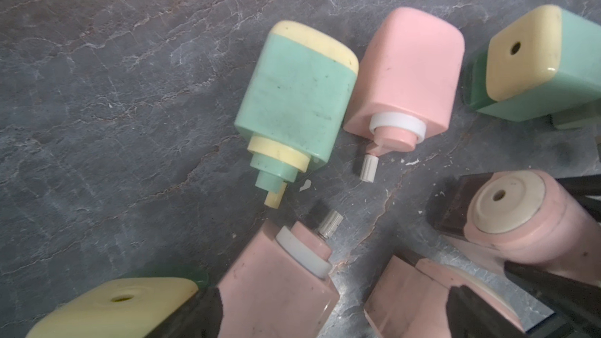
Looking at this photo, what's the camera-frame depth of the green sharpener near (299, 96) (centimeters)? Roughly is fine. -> 13
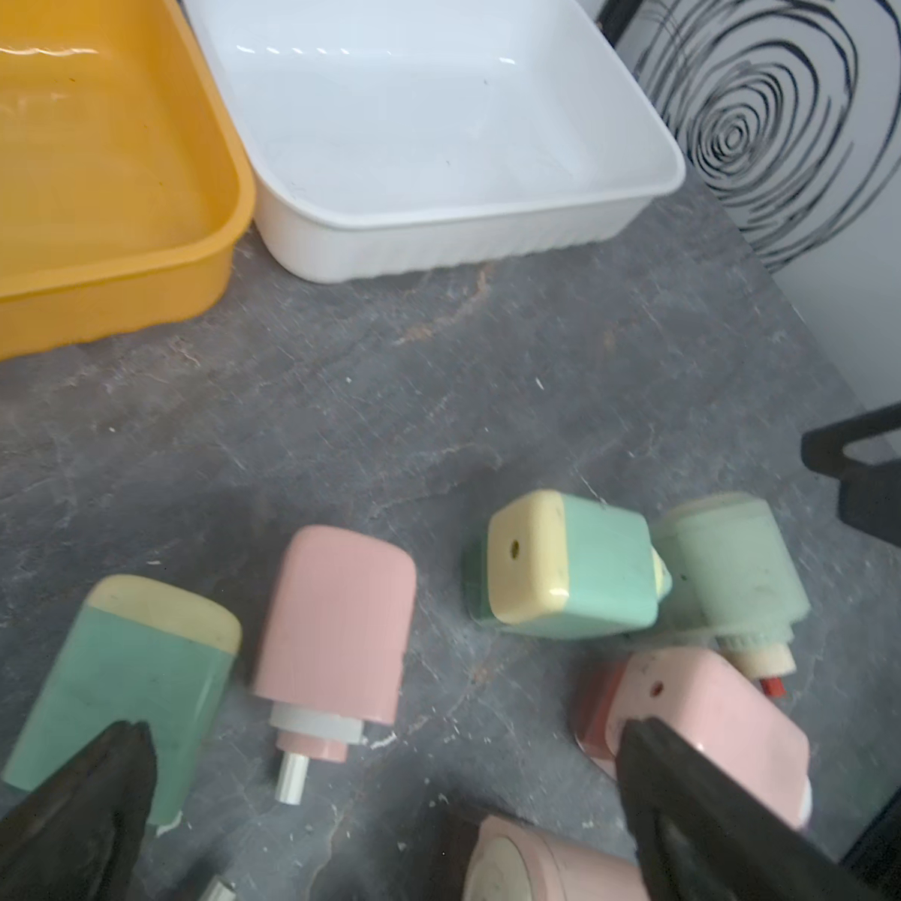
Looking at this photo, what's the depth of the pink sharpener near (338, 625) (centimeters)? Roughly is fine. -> 19
